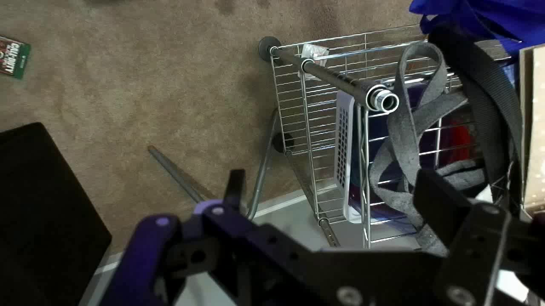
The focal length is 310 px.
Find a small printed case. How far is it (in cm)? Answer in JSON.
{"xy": [14, 58], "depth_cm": 110.6}
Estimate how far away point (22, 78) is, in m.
1.155
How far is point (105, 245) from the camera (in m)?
1.385
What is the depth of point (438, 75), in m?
0.339
